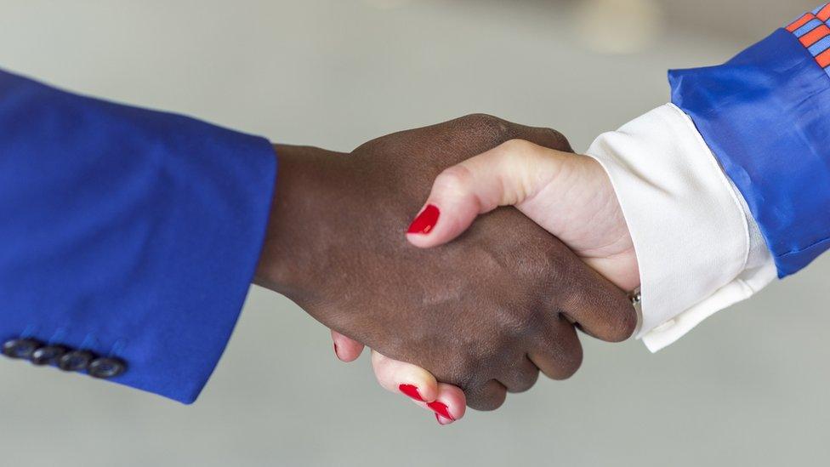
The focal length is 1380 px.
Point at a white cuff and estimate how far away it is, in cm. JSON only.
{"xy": [681, 223], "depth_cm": 55.5}
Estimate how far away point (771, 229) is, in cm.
55.8
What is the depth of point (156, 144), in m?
0.474
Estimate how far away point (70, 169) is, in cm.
45.9
